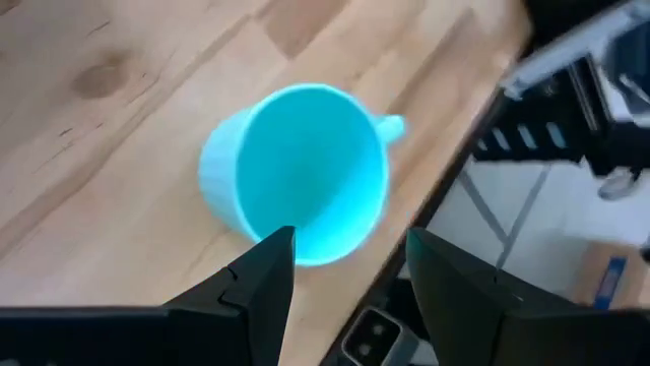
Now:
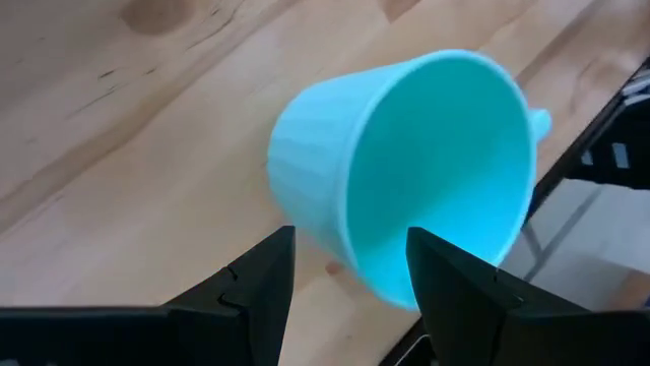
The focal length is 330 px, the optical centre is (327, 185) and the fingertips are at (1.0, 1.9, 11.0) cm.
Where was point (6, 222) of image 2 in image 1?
[4, 250]
